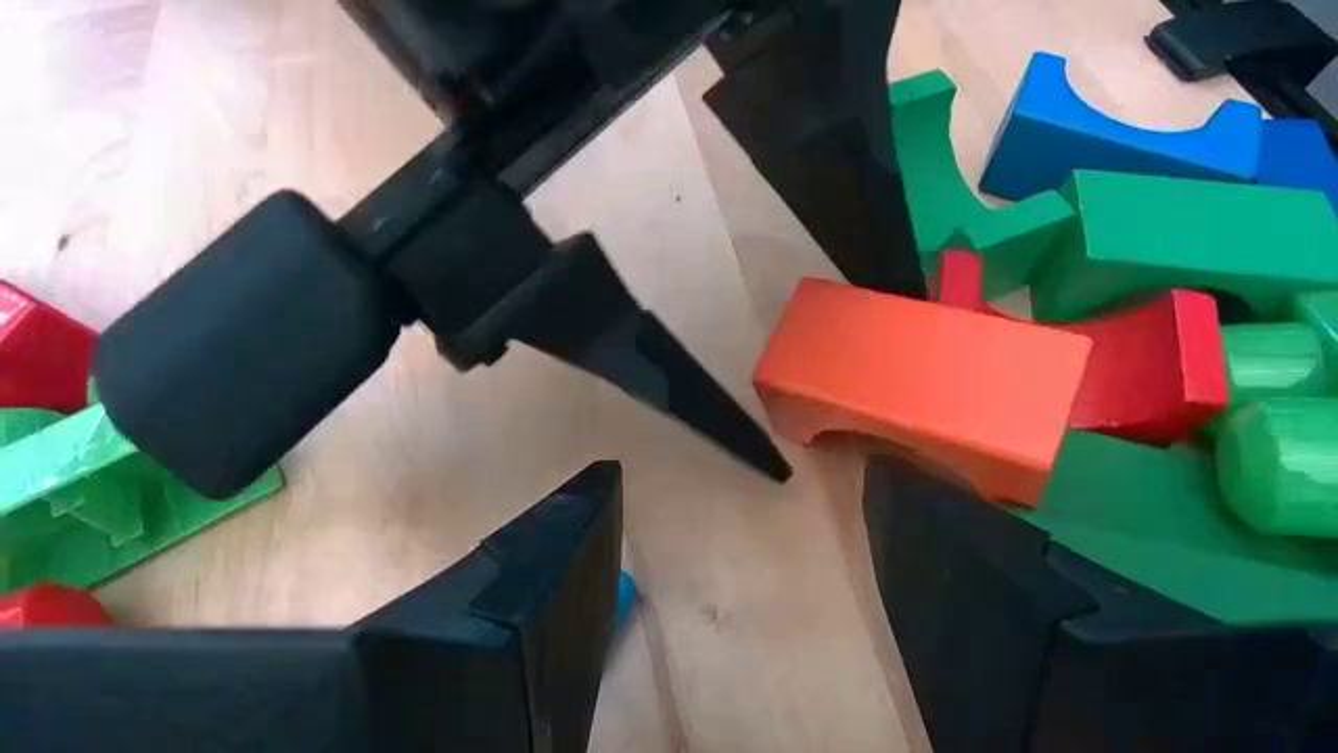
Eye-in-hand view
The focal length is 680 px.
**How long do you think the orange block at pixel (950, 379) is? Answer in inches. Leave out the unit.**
2.3

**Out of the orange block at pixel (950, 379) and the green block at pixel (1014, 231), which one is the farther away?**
green block

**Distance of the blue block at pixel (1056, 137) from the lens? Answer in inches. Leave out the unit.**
7.1

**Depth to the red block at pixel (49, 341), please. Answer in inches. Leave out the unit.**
6.3

